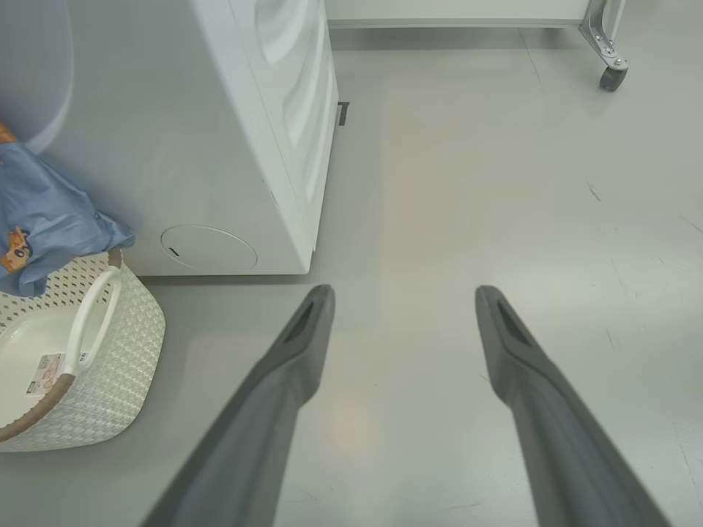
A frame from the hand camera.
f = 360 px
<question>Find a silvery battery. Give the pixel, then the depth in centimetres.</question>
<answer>Can't see any silvery battery.</answer>
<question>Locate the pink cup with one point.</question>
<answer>Not in view.</answer>
